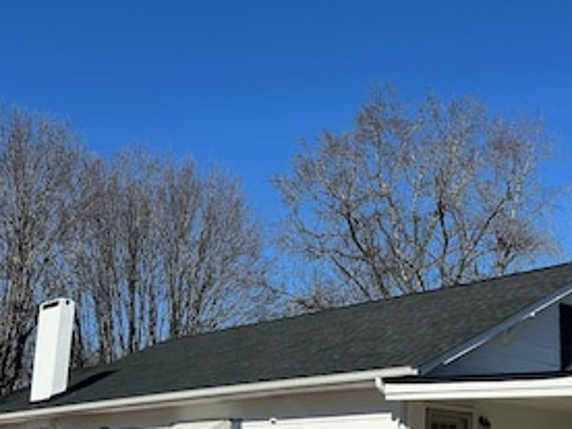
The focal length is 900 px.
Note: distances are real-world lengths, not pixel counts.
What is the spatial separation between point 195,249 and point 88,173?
5831mm

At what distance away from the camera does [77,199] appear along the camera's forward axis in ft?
117

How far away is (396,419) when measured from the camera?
11622mm

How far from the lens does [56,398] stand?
2073 centimetres

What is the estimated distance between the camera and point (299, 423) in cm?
1326

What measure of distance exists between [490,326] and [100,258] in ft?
94.6

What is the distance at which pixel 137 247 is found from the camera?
39.6m

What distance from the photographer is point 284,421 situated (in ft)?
44.4

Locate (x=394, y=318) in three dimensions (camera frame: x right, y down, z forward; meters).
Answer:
(1.91, 1.82, 15.62)

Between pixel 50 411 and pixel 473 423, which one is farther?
pixel 50 411

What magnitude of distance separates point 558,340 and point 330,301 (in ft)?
67.6

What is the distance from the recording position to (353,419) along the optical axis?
12.3 meters

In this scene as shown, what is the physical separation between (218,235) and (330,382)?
2809 cm

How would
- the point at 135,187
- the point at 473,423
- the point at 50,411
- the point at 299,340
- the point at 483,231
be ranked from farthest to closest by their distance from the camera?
the point at 135,187 → the point at 483,231 → the point at 50,411 → the point at 299,340 → the point at 473,423

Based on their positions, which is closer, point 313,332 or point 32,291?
point 313,332

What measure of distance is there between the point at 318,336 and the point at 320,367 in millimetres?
3053

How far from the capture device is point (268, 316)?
38.6m

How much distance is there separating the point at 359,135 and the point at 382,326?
20352 mm

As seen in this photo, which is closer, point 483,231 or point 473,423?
point 473,423

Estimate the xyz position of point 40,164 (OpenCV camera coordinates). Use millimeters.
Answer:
(-8887, -1716, 34580)

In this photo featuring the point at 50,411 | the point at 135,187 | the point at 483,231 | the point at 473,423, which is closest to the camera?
the point at 473,423

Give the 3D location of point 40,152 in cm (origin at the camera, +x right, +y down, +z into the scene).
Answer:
(-888, -217, 3463)

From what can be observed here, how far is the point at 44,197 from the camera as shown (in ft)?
113
